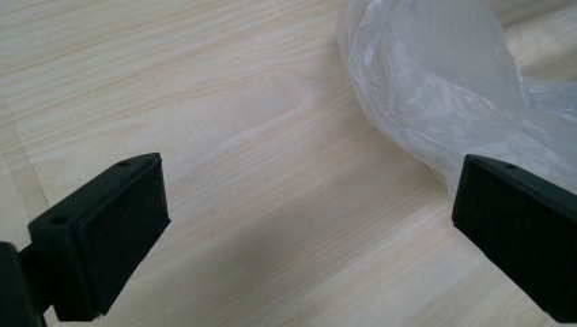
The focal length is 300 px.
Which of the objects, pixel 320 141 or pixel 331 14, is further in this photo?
pixel 331 14

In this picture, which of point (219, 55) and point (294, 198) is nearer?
point (294, 198)

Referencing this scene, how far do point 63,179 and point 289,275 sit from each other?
121 millimetres

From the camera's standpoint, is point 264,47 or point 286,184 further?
point 264,47

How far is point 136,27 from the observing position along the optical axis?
174 millimetres

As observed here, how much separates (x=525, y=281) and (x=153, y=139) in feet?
0.523

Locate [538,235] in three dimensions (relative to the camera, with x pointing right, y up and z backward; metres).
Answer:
(0.057, -0.016, -0.067)

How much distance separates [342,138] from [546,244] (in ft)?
0.361

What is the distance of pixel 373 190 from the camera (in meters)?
0.161

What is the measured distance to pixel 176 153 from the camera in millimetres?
155

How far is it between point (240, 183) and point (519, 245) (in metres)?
0.116

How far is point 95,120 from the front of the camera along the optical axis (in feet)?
0.508

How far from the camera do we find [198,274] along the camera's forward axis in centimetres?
13.9

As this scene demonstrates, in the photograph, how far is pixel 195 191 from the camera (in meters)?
0.150

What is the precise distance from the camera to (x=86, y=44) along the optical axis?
0.548 feet

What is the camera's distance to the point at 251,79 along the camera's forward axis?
0.564 feet

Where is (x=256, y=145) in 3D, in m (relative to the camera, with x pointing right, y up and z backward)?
(-0.017, 0.010, -0.161)
